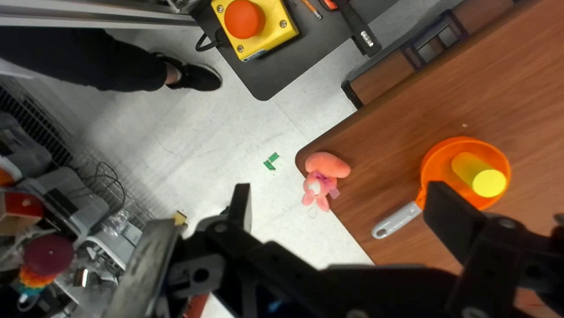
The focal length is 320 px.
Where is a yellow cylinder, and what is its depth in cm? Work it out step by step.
Location: (484, 179)
Opposite edges: (452, 159), (502, 191)
Size in the image = √((502 - 452)² + (191 - 159)²) = 59 px
True size ≈ 6.1 cm
Distance from the camera = focal length · true size / size in the image = 320 · 6.1 / 59 = 33.1 cm
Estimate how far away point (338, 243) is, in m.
1.416
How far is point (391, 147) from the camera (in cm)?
40.0
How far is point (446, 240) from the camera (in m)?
0.142
